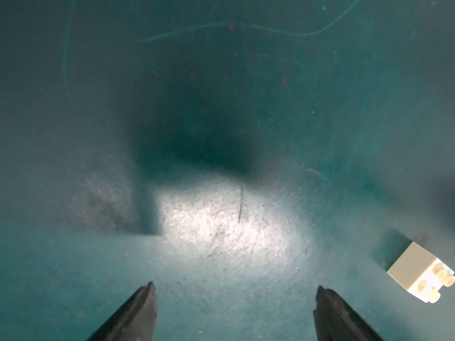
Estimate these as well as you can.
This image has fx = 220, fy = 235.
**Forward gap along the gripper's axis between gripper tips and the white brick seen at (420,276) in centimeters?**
5.3 cm

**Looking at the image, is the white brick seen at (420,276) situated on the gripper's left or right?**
right

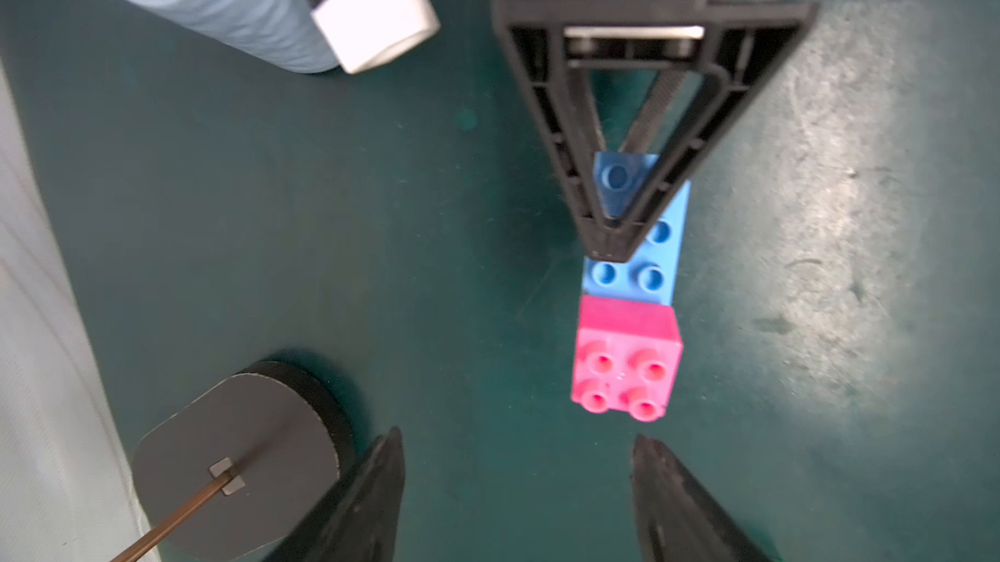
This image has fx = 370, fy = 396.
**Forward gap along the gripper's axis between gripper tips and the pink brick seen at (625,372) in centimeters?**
2.6 cm

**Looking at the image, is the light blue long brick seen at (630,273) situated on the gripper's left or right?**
right

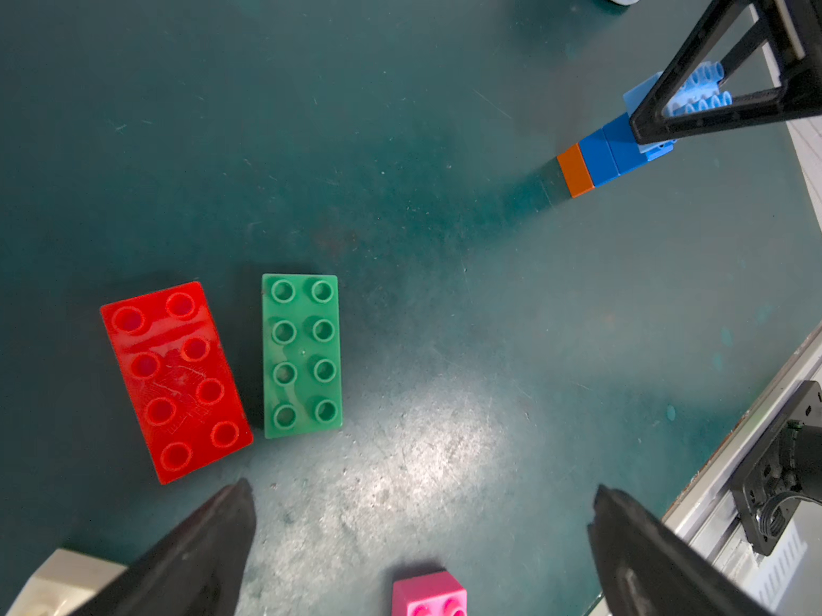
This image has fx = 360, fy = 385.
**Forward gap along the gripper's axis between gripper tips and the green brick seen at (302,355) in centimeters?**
6.4 cm

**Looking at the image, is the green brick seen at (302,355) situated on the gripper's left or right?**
left

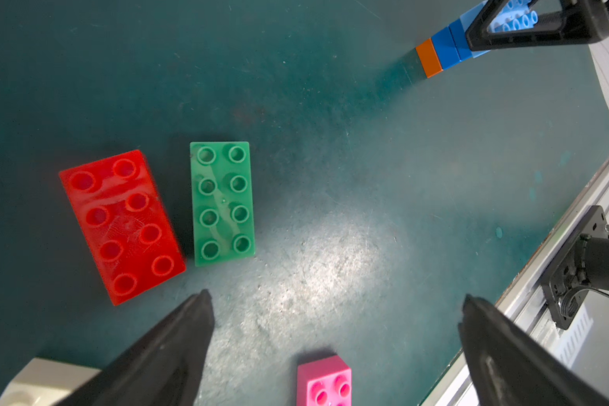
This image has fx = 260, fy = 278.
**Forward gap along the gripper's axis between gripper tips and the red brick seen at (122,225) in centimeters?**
3.8 cm

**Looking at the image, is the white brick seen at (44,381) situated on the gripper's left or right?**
left

